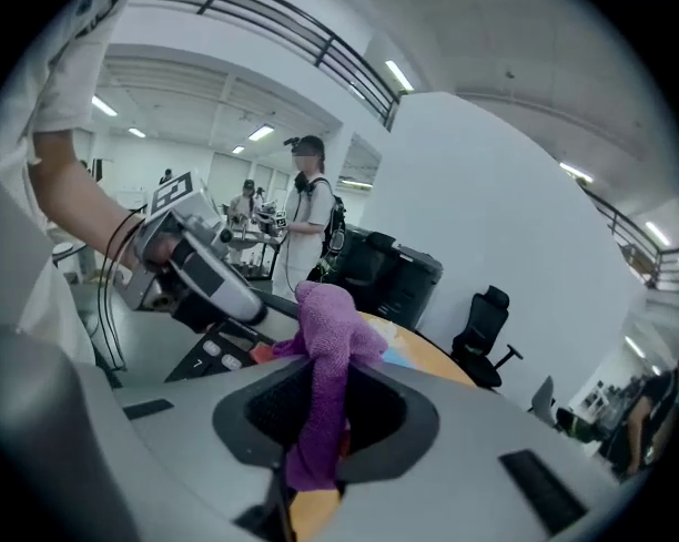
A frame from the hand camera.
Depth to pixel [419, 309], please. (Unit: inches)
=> 61.7
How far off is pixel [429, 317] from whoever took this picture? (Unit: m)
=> 2.019
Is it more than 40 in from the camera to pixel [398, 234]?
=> Yes.
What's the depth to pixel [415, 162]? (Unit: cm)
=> 205.6
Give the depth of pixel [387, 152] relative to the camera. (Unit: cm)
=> 234.3
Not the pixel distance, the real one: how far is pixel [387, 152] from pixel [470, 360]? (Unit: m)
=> 3.004
